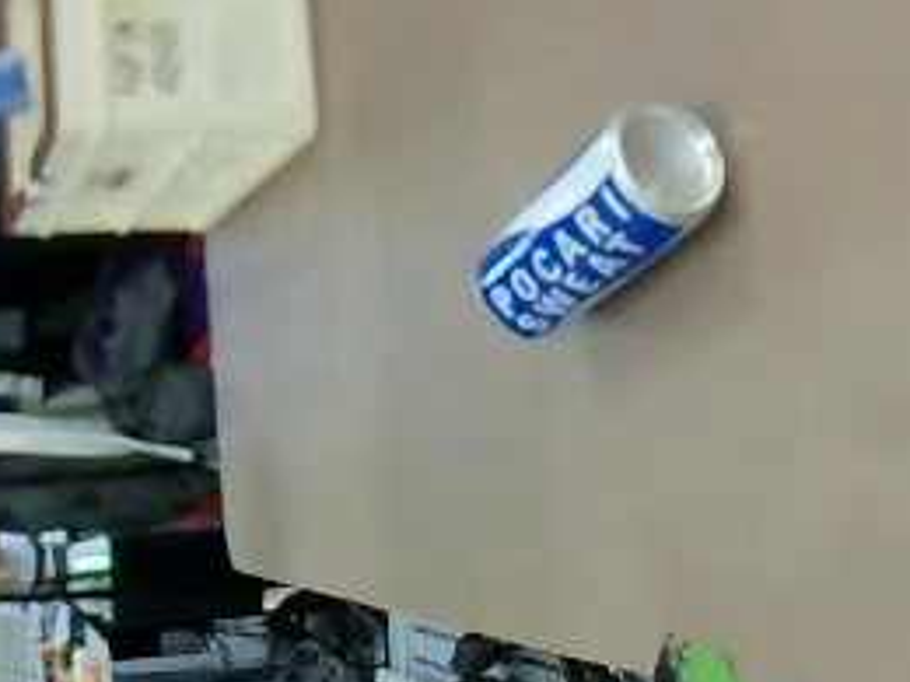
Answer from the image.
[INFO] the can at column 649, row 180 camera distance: 50 centimeters.
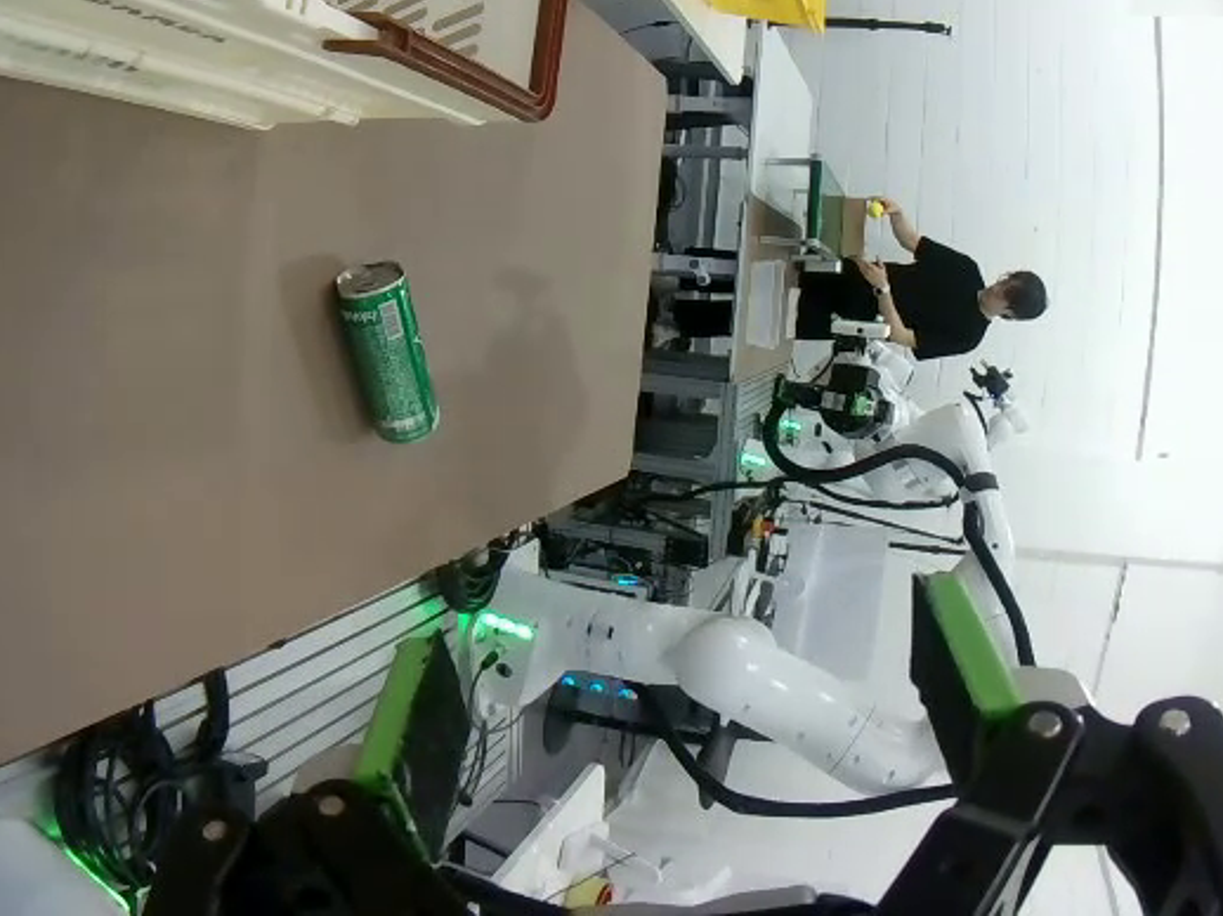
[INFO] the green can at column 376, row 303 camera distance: 57 centimeters.
